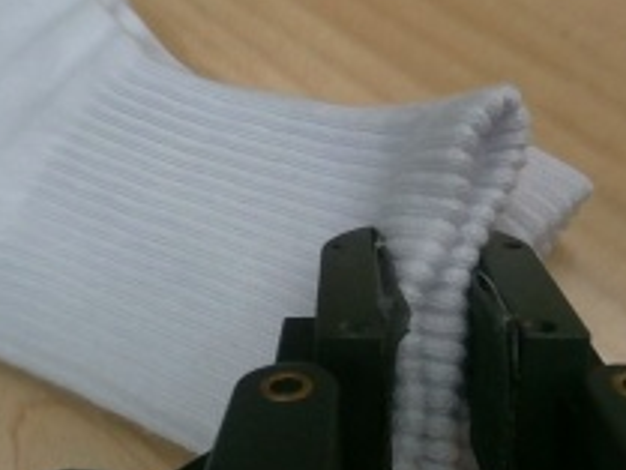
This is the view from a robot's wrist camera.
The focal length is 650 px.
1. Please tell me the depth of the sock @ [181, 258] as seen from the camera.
13 cm or so.
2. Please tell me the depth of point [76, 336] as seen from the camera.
12 cm or so.
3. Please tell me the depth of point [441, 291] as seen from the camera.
9 cm or so.
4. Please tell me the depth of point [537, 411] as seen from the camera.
7 cm or so.
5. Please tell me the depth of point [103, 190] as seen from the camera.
15 cm or so.
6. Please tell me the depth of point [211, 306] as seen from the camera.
12 cm or so.
